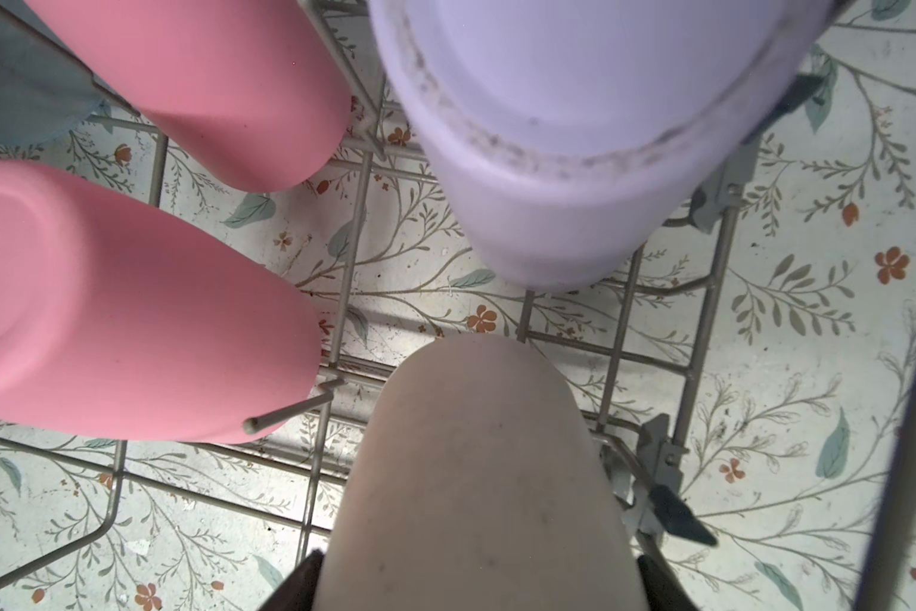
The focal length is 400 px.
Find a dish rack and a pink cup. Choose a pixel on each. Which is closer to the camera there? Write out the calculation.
Dish rack: at (642, 468), depth: about 13.9 cm
Pink cup: at (105, 326), depth: about 9.9 cm
Depths: 9.9 < 13.9
Closer to the camera: pink cup
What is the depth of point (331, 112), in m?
0.17
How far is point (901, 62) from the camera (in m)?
0.20
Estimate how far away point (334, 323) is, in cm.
23.2
